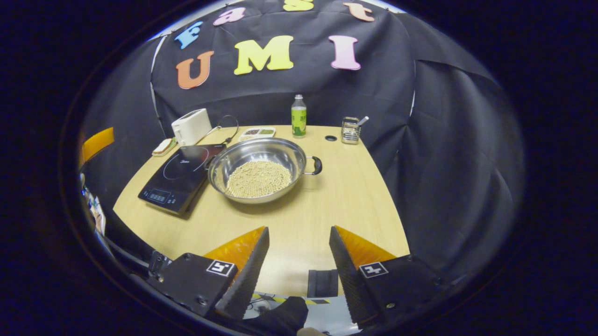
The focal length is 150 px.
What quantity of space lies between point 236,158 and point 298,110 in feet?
1.061

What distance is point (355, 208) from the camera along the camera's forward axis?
13.57 inches

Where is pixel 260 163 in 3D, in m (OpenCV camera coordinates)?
(-0.130, -0.031, 0.482)

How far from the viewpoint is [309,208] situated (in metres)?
0.351

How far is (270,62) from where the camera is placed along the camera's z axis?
0.612 metres

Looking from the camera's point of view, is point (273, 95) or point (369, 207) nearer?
point (369, 207)

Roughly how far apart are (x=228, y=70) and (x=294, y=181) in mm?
868

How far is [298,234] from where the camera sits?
0.970ft

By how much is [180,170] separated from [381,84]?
1068 mm

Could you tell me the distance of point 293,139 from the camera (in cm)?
64.8

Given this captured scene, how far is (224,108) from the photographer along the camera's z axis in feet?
2.583

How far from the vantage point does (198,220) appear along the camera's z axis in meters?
0.309

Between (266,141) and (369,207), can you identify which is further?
(266,141)

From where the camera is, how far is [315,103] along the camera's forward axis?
2.547ft

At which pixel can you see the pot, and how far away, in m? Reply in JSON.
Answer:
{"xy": [259, 169], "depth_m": 0.464}

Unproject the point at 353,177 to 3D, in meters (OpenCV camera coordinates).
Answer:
(0.166, 0.021, 0.441)

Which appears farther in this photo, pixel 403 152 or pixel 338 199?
pixel 403 152

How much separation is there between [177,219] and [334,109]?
93.1cm
